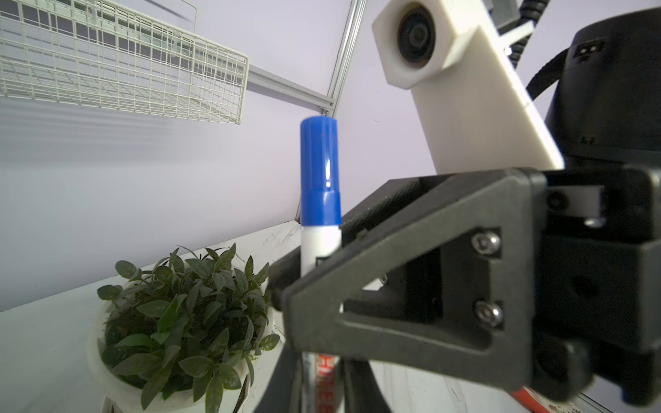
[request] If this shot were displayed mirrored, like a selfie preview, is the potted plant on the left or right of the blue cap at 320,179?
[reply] Right
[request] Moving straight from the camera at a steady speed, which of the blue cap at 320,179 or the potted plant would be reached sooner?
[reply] The blue cap
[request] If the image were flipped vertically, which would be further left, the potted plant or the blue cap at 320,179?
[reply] The potted plant
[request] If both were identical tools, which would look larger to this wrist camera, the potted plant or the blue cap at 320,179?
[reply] The blue cap
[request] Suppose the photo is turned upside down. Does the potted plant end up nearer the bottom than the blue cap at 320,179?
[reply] No
